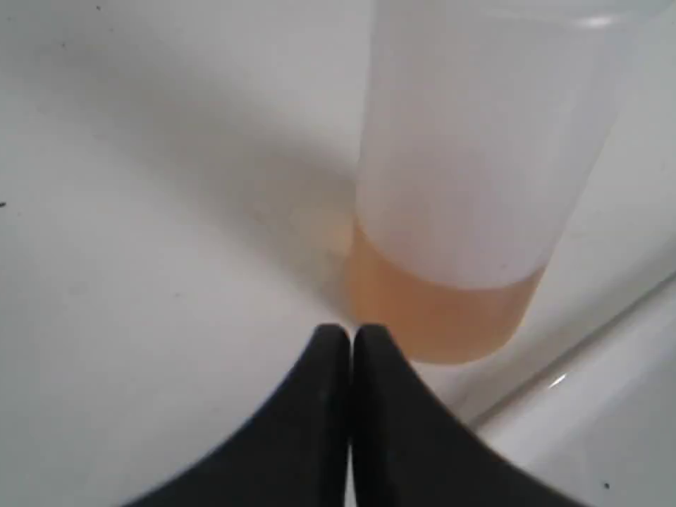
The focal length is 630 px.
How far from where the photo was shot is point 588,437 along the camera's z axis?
0.743 feet

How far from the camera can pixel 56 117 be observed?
0.30 m

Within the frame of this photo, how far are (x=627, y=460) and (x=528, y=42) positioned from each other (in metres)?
0.16

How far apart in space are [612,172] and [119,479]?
27.2 cm

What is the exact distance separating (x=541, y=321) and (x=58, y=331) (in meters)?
0.19

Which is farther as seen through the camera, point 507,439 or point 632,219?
point 632,219

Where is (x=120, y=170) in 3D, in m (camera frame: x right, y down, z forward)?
(-0.098, -0.037, 0.286)

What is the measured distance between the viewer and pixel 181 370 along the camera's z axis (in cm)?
22.7

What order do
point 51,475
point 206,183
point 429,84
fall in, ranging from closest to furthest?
point 429,84 < point 51,475 < point 206,183

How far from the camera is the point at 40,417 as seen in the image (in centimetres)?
21.0

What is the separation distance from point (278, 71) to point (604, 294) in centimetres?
20.6

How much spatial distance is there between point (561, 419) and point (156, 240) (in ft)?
0.57

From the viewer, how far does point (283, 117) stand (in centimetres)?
32.5

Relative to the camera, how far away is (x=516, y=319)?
234 millimetres

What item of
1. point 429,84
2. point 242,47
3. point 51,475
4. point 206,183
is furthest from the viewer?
point 242,47

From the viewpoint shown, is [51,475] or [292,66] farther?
[292,66]

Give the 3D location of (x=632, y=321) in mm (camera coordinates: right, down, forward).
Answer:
(122, 28, 263)

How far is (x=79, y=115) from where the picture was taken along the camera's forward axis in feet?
1.00

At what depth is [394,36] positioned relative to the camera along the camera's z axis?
140 millimetres

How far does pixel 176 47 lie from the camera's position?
1.157 ft

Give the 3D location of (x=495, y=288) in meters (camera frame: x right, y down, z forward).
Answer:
(0.048, 0.011, 0.190)

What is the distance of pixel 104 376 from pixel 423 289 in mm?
116
